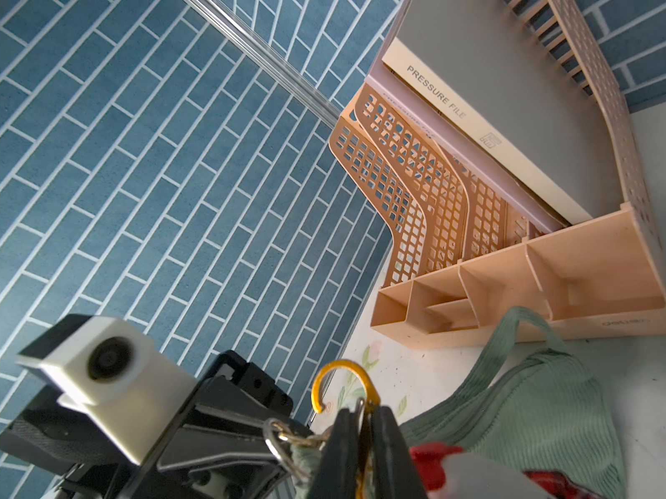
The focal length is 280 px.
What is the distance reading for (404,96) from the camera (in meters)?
0.21

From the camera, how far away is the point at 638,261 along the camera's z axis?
24.2 centimetres

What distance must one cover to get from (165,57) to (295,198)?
361 millimetres

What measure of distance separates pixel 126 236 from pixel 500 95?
0.64 metres

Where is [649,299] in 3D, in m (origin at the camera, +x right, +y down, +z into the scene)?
(0.292, 0.043, 0.232)

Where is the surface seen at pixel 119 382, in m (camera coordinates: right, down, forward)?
(-0.101, 0.060, 0.141)

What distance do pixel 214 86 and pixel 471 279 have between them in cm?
63.6

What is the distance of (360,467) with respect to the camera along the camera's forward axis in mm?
76

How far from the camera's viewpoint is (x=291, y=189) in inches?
27.65

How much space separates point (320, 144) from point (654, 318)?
67.5 centimetres

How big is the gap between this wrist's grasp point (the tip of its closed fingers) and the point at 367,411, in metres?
0.01

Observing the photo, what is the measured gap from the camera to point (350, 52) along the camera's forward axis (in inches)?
21.97

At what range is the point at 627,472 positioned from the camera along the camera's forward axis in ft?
0.65

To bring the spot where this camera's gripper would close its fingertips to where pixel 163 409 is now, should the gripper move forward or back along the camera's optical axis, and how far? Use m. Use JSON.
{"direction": "forward", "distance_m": 0.068}

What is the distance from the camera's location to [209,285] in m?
0.63

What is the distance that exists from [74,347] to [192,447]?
0.07m

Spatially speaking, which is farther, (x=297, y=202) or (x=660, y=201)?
(x=297, y=202)

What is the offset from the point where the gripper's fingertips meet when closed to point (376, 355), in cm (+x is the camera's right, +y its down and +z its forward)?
(8.0, 14.3, 44.8)

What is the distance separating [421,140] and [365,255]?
1.130ft

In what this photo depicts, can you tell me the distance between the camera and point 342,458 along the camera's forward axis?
0.07 metres

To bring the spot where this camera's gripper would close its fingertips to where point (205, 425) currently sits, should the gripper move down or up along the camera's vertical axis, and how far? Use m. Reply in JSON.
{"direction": "down", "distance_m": 0.036}

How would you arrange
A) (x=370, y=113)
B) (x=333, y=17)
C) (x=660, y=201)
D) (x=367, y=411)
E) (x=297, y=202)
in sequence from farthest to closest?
(x=297, y=202), (x=333, y=17), (x=370, y=113), (x=660, y=201), (x=367, y=411)

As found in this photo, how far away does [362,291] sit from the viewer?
30.36 inches

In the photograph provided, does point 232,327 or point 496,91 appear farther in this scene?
point 232,327

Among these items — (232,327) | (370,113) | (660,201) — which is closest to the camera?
(660,201)

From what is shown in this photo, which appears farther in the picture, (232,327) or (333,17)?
(232,327)

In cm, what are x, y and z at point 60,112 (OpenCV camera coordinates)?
(-47.4, -22.3, 53.8)
